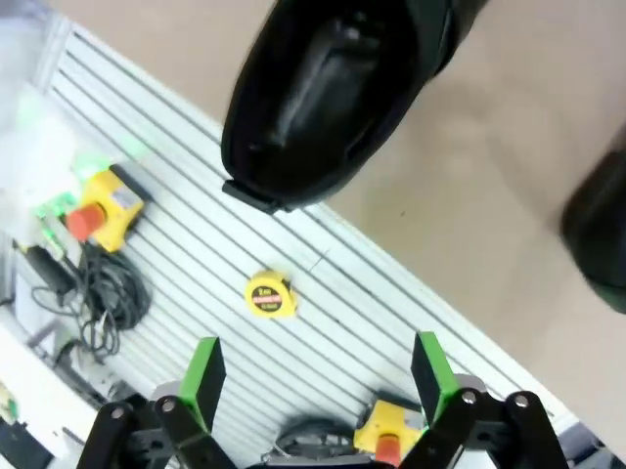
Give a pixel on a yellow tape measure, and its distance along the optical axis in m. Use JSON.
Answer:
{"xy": [269, 294], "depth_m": 0.424}

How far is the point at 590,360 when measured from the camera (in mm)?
240

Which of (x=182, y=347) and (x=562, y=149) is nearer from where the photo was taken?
(x=562, y=149)

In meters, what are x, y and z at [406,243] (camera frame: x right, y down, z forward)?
(0.064, 0.002, 0.237)

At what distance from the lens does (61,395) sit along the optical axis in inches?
22.03

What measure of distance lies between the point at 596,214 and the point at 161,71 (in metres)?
0.299

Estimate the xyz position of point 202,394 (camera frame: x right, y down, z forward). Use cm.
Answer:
(-3.6, 5.0, 10.4)

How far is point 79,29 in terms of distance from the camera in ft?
1.169

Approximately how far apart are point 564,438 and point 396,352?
204.0 cm

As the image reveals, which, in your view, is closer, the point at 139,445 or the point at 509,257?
the point at 139,445

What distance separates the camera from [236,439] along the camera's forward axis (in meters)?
0.607

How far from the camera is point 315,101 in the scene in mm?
123

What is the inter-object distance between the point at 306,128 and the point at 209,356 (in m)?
0.090

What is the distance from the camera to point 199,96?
8.62 inches

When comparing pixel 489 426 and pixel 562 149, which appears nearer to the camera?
pixel 489 426

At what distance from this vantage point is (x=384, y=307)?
42.3 centimetres

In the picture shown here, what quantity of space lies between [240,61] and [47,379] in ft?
2.422

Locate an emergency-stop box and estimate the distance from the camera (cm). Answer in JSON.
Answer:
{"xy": [102, 209], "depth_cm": 38.3}

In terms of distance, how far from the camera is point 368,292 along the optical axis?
0.421m
